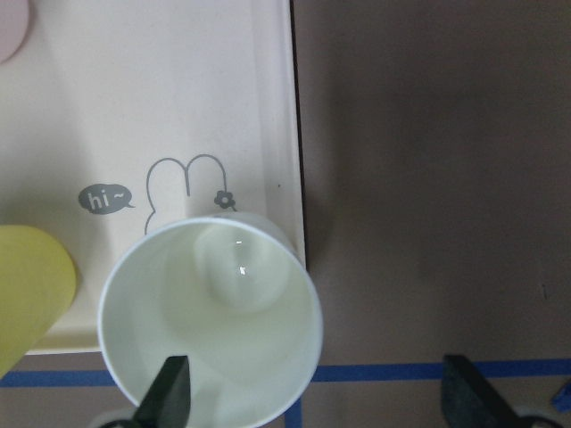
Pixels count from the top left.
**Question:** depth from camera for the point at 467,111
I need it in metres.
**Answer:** 0.208 m

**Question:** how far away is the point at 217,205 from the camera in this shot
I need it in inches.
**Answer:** 8.6 in

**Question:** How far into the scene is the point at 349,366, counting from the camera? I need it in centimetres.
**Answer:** 23.3 cm

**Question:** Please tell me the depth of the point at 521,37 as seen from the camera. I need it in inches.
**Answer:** 7.9 in

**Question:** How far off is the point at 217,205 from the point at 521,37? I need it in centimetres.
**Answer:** 17.3 cm

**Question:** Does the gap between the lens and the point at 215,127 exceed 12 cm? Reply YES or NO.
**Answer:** YES

